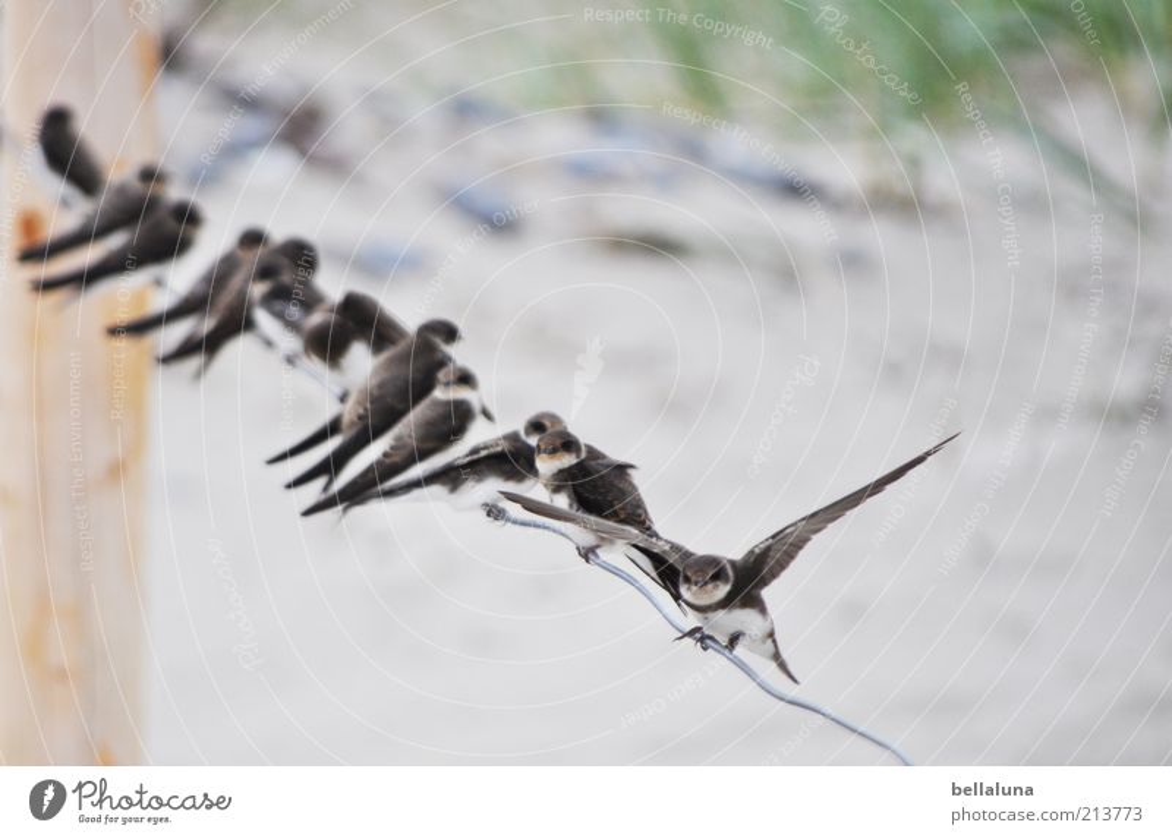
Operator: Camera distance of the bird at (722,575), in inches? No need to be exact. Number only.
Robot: 37
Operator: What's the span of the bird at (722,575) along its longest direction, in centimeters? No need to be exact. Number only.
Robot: 25
